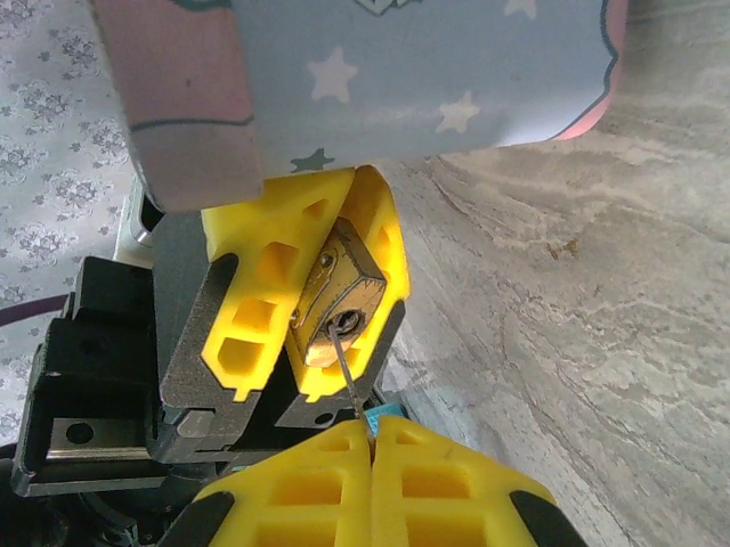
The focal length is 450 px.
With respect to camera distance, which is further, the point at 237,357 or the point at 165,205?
the point at 237,357

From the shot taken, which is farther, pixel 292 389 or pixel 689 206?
pixel 292 389

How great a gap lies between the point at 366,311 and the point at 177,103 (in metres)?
0.064

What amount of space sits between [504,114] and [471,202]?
0.080 metres

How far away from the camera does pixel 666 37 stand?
0.231 ft

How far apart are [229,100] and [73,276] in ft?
2.256

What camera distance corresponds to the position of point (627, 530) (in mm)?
113

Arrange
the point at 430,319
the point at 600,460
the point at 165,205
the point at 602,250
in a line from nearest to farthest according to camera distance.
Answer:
1. the point at 165,205
2. the point at 602,250
3. the point at 600,460
4. the point at 430,319

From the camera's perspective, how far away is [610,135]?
8.6 centimetres

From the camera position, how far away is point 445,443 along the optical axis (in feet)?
0.255

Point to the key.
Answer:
[347,370]

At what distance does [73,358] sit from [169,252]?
3.9 centimetres

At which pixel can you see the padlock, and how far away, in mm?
(343, 299), 100 mm

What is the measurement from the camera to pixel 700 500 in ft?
0.290

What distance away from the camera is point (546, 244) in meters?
0.115

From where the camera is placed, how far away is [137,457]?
0.389 feet

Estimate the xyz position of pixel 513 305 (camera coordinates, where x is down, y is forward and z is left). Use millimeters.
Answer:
(10, 139, -46)

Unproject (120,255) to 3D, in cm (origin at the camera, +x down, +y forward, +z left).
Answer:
(-0.7, 17.6, 9.8)

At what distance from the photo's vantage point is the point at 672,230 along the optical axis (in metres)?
0.079
